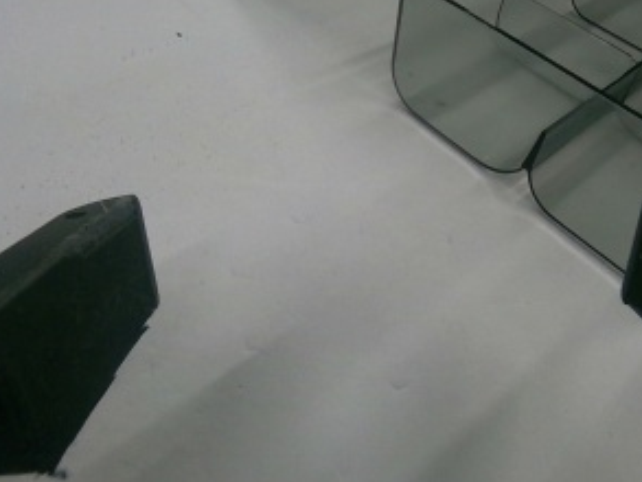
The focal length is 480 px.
how far away is the spot at pixel 123,237 from the camera in this shot
Give it in millimeters. Tell me briefly. The depth of the spot at pixel 123,237 is 70mm.
Give the depth of the spot at pixel 476,454 relative to the camera. Give it in millimeters. Use a full sentence. The camera's distance to the spot at pixel 476,454 comes out to 105mm.
Depth-wise, which is further back, the spot at pixel 612,182 or the spot at pixel 428,336? Use a full sentence. Between the spot at pixel 612,182 and the spot at pixel 428,336, the more distant from the lens is the spot at pixel 612,182.
Between the spot at pixel 428,336 and the spot at pixel 524,101, what's the distance? Give it in millimeters. Use a full sentence. The real-world distance between the spot at pixel 428,336 and the spot at pixel 524,101 is approximately 74mm.
Need the closer of the spot at pixel 382,452 and the spot at pixel 480,264 to the camera. Use a full sentence. Of the spot at pixel 382,452 and the spot at pixel 480,264, nearest the camera position is the spot at pixel 382,452.
